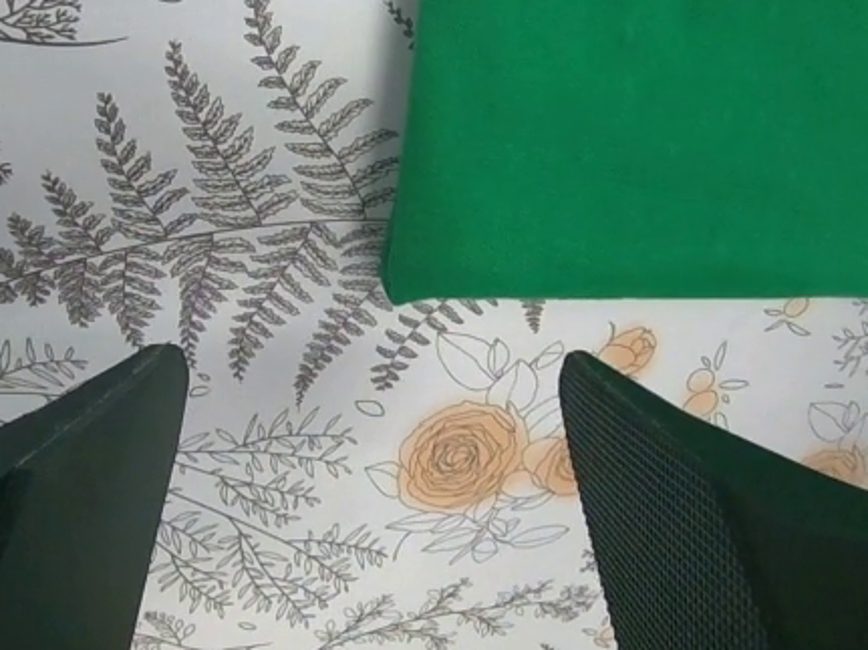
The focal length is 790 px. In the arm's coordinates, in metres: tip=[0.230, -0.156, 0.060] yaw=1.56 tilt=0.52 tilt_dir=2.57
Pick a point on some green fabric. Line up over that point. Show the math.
Green fabric: at (726, 49)
Where the gripper would land: (310, 266)
Offset right in the image ≈ 0.095 m
Offset up in the image ≈ 0.050 m
Image right, in the arm's axes = (cos(yaw), sin(yaw)) = (cos(1.56), sin(1.56)) = (0.011, 1.000)
Image up, in the arm's axes = (-sin(yaw), cos(yaw)) = (-1.000, 0.011)
Move = offset right · image right + offset up · image up = 0.095 · (0.011, 1.000) + 0.050 · (-1.000, 0.011) = (-0.049, 0.096) m
Goal = tip + move = (0.230, -0.156) + (-0.049, 0.096) = (0.181, -0.060) m
Length of the move = √((-0.049)² + 0.096²) = 0.108 m
Lined up before the move (within 0.02 m)? 0.108 ≥ 0.02, so no
